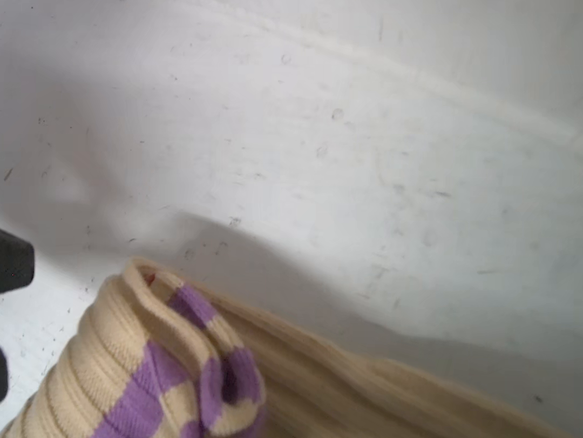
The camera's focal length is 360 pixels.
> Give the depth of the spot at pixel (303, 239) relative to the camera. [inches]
4.6 inches.
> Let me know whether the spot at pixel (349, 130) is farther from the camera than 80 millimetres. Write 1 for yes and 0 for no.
1
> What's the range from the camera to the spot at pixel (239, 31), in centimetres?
14.3 centimetres.
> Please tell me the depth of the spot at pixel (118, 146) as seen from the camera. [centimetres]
14.6 centimetres.
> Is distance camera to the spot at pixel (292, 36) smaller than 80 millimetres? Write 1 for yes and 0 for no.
0
